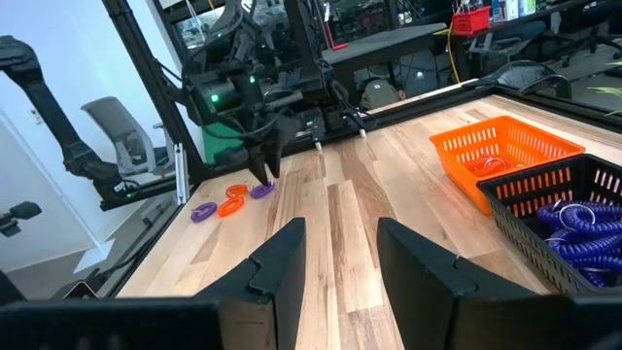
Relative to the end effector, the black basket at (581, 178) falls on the right.
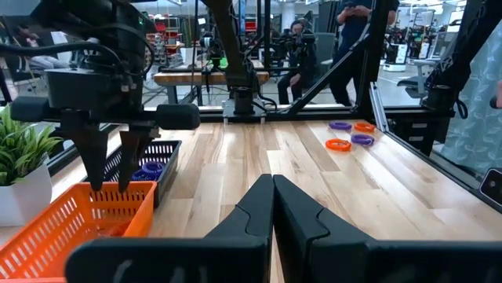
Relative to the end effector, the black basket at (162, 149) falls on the left.
